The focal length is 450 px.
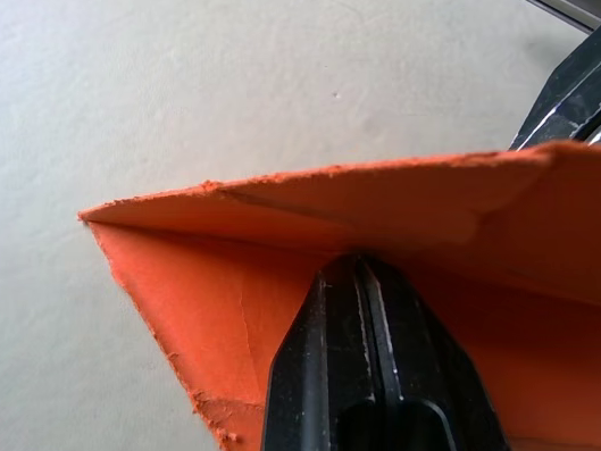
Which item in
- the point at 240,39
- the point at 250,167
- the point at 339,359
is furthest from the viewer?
the point at 240,39

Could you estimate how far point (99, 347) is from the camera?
92 mm

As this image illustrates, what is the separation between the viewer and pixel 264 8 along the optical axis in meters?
0.150

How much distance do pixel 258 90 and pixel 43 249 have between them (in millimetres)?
70

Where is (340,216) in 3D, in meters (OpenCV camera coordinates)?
(0.006, -0.001, 0.070)

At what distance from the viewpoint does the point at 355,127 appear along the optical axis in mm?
125

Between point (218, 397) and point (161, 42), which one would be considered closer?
point (218, 397)

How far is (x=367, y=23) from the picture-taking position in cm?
14.8

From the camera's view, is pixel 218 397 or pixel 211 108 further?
pixel 211 108

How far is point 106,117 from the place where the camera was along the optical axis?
0.124m

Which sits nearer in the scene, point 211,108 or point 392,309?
point 392,309

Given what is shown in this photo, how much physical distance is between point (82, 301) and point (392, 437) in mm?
72

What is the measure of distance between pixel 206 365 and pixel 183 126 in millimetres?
65

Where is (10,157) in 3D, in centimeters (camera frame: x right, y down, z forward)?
(-7.3, -1.7, 11.5)

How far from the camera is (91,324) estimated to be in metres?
0.094

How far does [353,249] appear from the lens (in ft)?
0.298

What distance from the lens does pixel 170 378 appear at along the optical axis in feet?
0.293

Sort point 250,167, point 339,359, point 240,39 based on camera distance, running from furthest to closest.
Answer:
point 240,39 > point 250,167 > point 339,359

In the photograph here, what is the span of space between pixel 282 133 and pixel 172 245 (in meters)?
0.043

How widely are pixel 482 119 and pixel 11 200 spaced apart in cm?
12.6

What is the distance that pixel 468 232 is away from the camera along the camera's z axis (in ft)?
0.220

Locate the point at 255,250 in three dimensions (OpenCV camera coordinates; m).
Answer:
(-0.010, 0.006, 0.104)

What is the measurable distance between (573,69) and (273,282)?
0.239 ft
